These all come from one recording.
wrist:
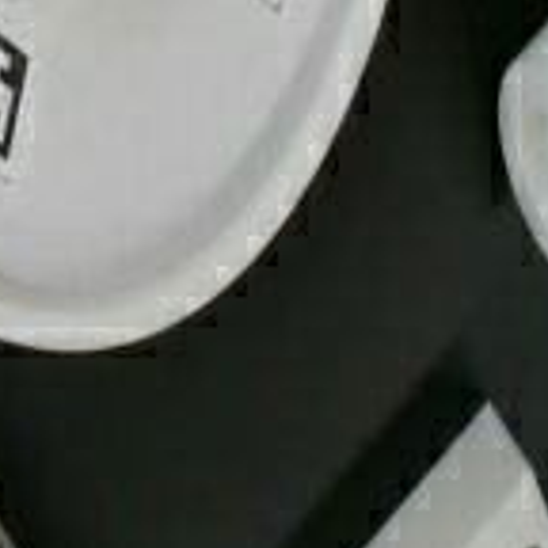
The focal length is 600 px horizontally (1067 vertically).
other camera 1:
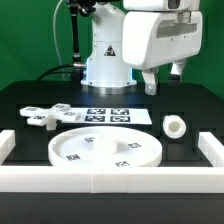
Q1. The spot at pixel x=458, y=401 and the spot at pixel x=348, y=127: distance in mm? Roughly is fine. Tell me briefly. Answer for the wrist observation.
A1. Roughly 69 mm.

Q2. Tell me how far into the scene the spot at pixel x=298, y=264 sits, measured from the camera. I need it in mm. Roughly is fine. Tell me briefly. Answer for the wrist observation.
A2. Roughly 202 mm from the viewpoint.

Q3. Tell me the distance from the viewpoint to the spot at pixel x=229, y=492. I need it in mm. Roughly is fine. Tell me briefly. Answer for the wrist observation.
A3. About 212 mm.

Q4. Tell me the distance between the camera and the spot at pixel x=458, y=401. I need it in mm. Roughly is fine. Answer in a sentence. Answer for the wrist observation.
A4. The spot at pixel x=458, y=401 sits about 217 mm away.

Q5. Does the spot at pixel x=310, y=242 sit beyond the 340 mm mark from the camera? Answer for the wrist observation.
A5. no

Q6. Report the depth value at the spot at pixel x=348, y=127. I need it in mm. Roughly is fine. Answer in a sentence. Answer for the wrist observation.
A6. Its depth is about 196 mm.

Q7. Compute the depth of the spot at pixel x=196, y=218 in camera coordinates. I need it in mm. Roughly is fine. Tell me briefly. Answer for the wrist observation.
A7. Approximately 189 mm.

